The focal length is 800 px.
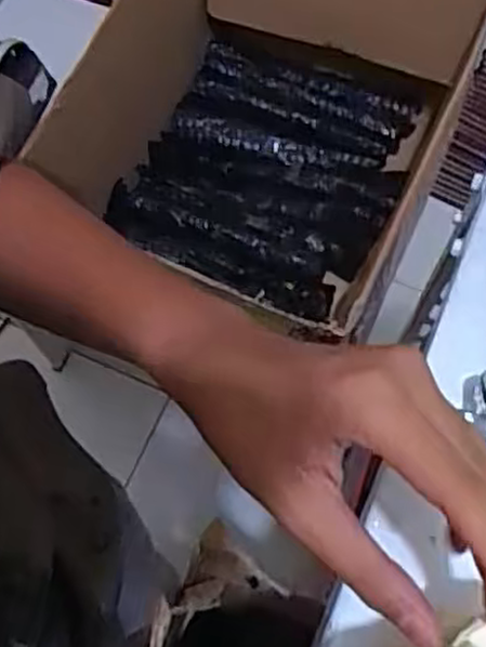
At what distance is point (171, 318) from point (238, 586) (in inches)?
15.04

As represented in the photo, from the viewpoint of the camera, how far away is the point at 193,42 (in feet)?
2.862

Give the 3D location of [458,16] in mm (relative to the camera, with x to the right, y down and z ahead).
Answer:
(213, -303, 766)

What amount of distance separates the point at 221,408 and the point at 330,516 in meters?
0.063

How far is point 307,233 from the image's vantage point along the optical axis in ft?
2.775

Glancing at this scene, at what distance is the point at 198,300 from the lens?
1.227 ft

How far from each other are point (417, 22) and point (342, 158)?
163mm

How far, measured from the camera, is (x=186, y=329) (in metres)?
0.355

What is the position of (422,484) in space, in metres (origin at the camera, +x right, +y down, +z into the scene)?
(0.059, 0.052, 0.271)

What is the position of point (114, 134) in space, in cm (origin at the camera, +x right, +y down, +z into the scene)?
(-13.4, -19.7, 81.0)

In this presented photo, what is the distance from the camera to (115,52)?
2.458 ft

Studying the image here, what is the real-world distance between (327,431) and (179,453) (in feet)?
4.065

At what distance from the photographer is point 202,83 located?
89.6 cm

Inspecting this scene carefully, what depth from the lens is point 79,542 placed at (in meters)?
0.566

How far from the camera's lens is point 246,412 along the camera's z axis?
1.072ft

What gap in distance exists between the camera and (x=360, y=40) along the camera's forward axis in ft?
2.711

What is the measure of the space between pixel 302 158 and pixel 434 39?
18.7 centimetres
